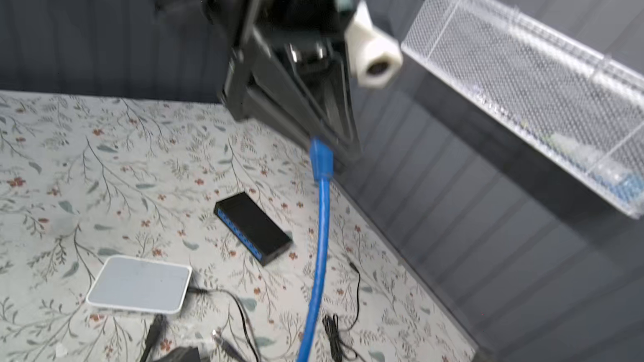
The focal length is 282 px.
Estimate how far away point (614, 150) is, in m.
0.320
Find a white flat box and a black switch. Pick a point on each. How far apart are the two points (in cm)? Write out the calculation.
White flat box: at (139, 283), depth: about 36.8 cm
Black switch: at (251, 229), depth: about 50.3 cm
Offset across the image: about 12.1 cm
Depth offset = 50.3 - 36.8 = 13.5 cm
Total distance = sqrt(offset across the image^2 + depth offset^2) = sqrt(12.1^2 + 13.5^2) = 18.1 cm
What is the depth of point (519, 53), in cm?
37.1
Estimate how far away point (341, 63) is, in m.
0.184
